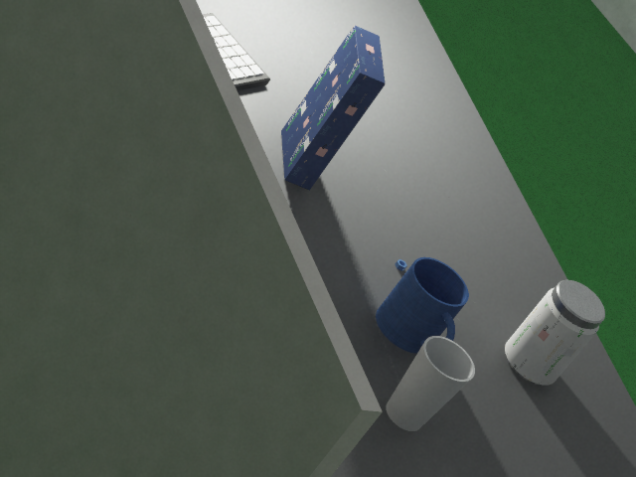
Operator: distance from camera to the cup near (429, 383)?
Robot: 2.80 m
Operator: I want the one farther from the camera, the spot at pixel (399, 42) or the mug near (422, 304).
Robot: The spot at pixel (399, 42)
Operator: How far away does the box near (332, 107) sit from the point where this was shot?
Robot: 3.03 m
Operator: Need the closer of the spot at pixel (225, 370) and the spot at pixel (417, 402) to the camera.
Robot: The spot at pixel (225, 370)
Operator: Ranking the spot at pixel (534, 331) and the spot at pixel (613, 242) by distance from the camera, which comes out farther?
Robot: The spot at pixel (613, 242)
